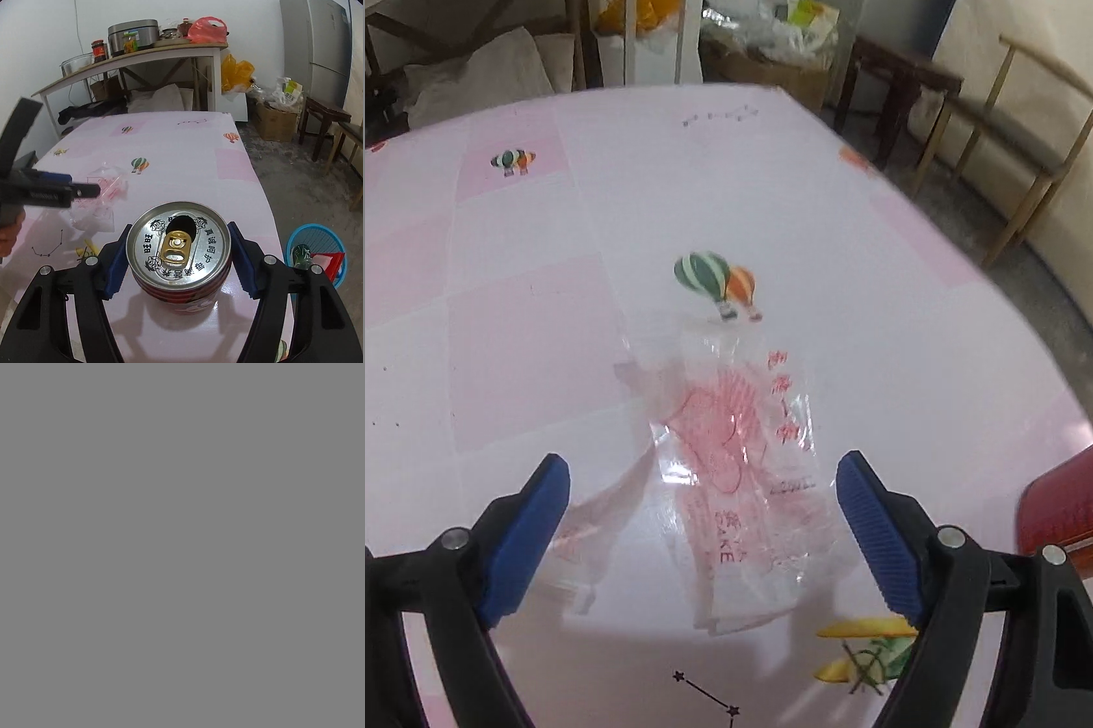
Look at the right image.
> What distance separates the bench at (442, 265) from the camera, in mm? Roughly is fine.
198 mm.
> Range to the spot at (996, 174), in mm? Roughly is fine.
1217 mm.
> Any idea how far the bench at (442, 265) is from the spot at (996, 174), in mm? Roughly is fine.
1766 mm.
> Need depth of the spot at (799, 76) from the camera. (in mm) Roughly is fine.
1110 mm.
> the spot at (927, 72) vs the spot at (867, 306), which is further away
The spot at (927, 72).
> Between the spot at (831, 320) and the spot at (514, 145), which is further from where the shot was taken?
The spot at (514, 145).
> So how far away from us is the spot at (426, 492) in this picture, in mm? Roughly is fine.
129 mm.
